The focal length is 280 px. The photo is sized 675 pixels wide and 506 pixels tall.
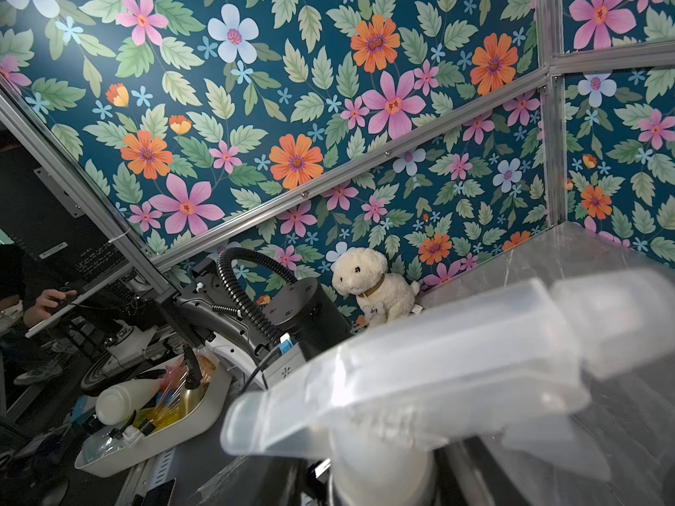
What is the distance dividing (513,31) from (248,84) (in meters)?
0.58

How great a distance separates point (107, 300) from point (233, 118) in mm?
967

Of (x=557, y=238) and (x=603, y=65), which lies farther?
(x=557, y=238)

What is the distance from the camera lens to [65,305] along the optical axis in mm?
815

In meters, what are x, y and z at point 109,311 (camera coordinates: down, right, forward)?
(0.210, -0.870, 1.183)

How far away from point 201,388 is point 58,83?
2.127 feet

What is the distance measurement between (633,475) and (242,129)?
829 mm

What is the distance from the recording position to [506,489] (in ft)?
0.19

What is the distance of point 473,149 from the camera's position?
0.69m

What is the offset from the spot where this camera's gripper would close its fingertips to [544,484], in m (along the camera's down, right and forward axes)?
(0.265, 0.292, 0.299)

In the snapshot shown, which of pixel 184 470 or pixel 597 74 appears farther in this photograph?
pixel 184 470

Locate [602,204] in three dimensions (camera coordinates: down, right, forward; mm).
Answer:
(-111, 650, 639)

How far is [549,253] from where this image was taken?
0.71 m

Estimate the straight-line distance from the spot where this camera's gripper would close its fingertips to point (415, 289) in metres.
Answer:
0.70

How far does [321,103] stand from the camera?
1.968 ft

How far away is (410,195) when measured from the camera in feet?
2.35

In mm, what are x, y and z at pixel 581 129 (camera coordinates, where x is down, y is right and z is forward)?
(-270, 575, 614)

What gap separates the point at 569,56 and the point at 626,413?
0.65 metres

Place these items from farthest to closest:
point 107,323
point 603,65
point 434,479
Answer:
point 107,323 → point 603,65 → point 434,479

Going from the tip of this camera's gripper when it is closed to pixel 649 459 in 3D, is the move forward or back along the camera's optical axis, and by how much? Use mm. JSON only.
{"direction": "forward", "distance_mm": 265}

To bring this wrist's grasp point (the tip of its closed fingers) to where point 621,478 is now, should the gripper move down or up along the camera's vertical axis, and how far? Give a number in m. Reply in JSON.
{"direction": "down", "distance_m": 0.240}

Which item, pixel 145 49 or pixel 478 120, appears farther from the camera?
pixel 478 120

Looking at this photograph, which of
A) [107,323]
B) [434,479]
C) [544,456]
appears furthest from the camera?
[107,323]

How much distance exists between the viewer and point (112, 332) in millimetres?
1198

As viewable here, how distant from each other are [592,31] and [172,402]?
3.967 ft

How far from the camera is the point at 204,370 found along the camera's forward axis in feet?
2.62

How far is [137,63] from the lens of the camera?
542 mm
